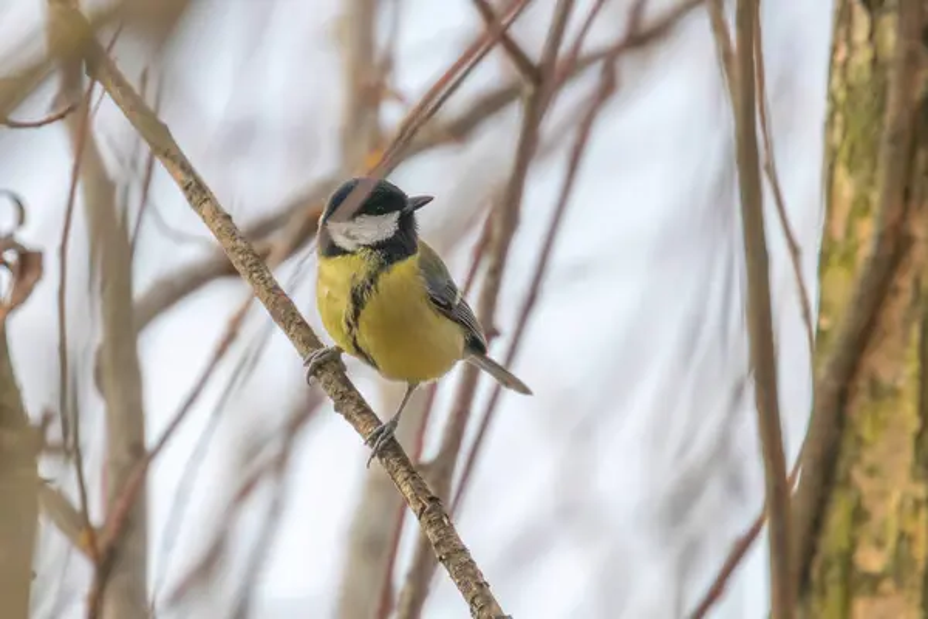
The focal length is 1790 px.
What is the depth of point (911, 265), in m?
0.505
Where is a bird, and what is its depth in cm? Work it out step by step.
Pixel: (393, 297)
Opposite edges: (341, 186), (430, 381)
Size in pixels = sqrt((430 - 341)**2 + (381 - 186)**2) = 214 px
True size ~ 8.3 cm
Distance from the camera = focal length * true size / size in pixels = 1790 * 8.3 / 214 = 69.4 cm
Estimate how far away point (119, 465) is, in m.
0.590
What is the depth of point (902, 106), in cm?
48.3
